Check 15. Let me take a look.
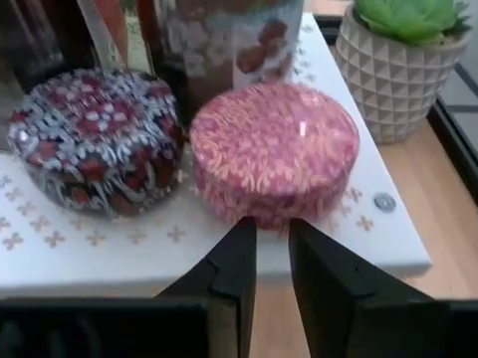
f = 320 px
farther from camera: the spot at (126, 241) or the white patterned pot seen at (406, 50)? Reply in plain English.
Checking the spot at (126, 241) against the white patterned pot seen at (406, 50), the farther from the camera turns out to be the white patterned pot seen at (406, 50).
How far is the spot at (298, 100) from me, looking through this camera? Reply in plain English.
The z-distance from the camera to the spot at (298, 100) is 0.13 meters.
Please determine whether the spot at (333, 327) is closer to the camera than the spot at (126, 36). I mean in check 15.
yep
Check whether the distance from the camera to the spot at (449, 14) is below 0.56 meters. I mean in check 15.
yep
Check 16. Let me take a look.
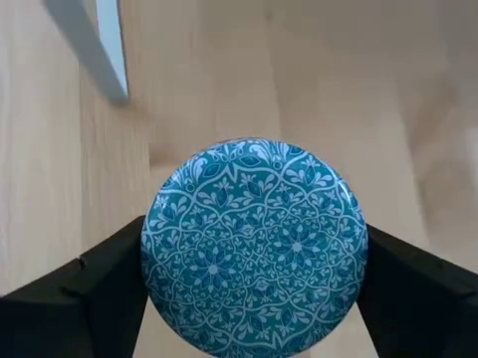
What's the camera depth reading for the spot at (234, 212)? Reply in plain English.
As far as I can tell, the spot at (234, 212) is 0.08 meters from the camera.
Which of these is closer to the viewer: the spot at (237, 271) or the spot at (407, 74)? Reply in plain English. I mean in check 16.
Of the two, the spot at (237, 271) and the spot at (407, 74), the one nearest the camera is the spot at (237, 271).
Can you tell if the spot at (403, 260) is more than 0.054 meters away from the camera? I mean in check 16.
yep
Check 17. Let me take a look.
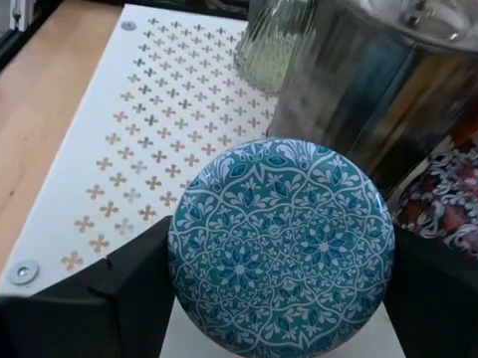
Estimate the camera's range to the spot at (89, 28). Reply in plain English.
The distance between the lens and the spot at (89, 28) is 0.47 meters.
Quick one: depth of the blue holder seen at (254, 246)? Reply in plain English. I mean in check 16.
The range from the camera to the blue holder seen at (254, 246) is 0.08 meters.
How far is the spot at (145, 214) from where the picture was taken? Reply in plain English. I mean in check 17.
The camera depth at the spot at (145, 214) is 0.14 meters.
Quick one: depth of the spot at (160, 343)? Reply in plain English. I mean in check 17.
Relative to the camera, the spot at (160, 343) sits at a depth of 0.09 meters.
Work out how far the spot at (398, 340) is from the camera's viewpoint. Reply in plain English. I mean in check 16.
In camera coordinates, the spot at (398, 340) has a depth of 0.08 meters.
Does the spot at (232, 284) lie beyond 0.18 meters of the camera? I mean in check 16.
nope
